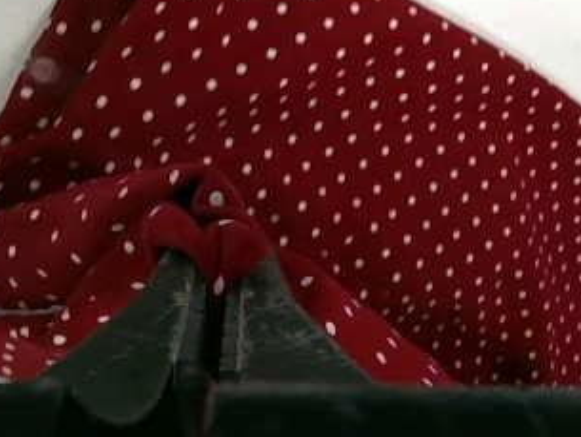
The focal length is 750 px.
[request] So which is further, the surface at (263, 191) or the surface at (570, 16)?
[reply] The more distant is the surface at (570, 16).
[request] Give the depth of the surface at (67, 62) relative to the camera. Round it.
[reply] Close to 0.24 m.
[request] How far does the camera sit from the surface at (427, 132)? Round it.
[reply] Somewhere near 0.32 m.
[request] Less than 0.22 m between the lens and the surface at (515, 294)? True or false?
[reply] False
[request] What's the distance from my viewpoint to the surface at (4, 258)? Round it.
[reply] 0.23 m, roughly.
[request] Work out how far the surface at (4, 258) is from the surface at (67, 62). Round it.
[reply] About 0.07 m.
